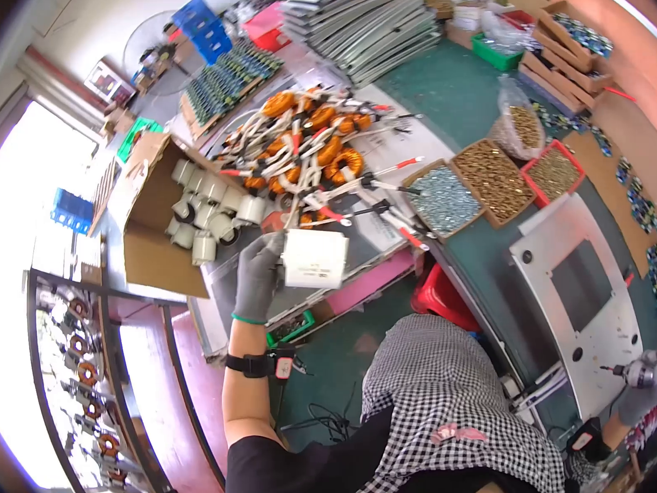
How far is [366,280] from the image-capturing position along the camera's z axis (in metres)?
1.004

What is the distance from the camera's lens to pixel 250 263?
0.349 m

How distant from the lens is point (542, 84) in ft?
1.633

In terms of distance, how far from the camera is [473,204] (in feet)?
1.733

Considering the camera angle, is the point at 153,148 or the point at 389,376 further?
the point at 153,148

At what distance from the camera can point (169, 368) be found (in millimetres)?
1034

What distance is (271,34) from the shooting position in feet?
2.961

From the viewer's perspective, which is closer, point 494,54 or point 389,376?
point 389,376

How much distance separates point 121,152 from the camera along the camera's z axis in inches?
62.64

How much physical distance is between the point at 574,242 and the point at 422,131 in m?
0.505

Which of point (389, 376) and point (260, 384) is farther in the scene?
point (389, 376)

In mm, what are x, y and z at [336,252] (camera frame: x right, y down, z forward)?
(10, 8, 320)

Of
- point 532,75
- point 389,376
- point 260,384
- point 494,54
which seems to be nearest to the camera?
point 260,384

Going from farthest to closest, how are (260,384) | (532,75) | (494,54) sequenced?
(494,54) → (532,75) → (260,384)

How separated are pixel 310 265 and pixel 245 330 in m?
0.137

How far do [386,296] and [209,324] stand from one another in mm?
849

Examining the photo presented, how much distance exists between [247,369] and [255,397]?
0.045 m

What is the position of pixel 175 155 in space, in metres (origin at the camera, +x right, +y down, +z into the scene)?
(-0.535, -0.308, 0.733)

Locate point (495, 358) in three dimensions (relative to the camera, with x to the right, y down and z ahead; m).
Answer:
(0.443, 0.309, 0.532)

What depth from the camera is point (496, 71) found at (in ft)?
1.967

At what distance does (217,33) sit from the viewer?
191.5 centimetres

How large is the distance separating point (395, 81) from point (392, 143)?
26.7 cm

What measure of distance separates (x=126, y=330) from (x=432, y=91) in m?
2.011
